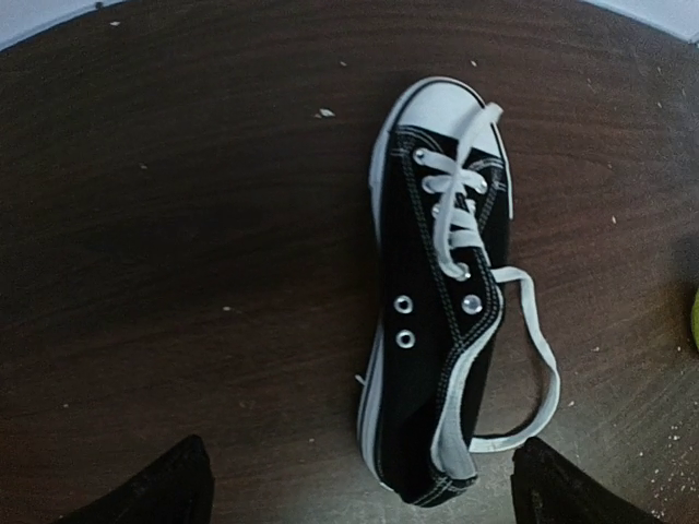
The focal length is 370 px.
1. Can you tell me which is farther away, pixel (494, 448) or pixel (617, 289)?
Pixel (617, 289)
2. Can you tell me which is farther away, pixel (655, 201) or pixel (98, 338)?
Pixel (655, 201)
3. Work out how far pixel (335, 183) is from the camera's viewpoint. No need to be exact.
Approx. 9 in
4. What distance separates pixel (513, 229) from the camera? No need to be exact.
Approx. 10 in
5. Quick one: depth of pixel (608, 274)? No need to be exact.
Approx. 10 in
